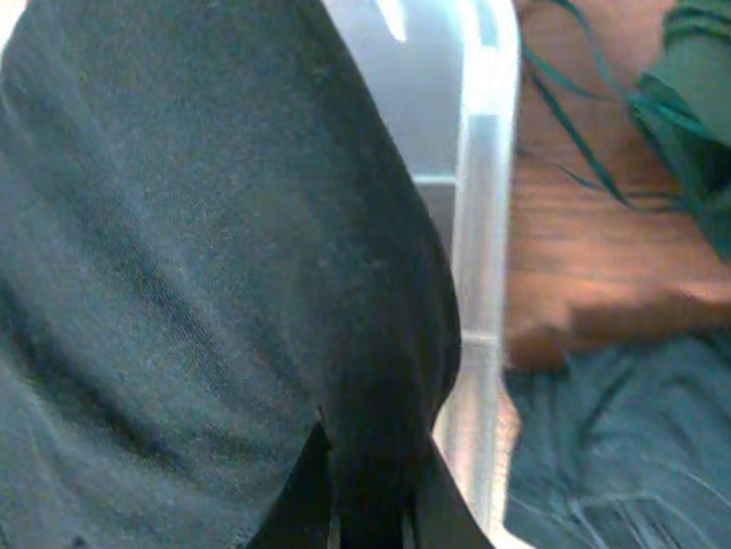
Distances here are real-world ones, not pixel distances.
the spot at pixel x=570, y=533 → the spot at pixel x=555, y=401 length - 49mm
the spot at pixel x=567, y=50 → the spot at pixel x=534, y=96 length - 25mm
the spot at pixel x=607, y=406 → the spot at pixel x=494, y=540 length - 75mm
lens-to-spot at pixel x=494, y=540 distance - 216mm
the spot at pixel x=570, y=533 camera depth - 196mm
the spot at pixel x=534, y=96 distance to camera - 237mm
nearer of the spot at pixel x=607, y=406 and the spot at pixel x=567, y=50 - the spot at pixel x=607, y=406
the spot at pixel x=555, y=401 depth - 212mm
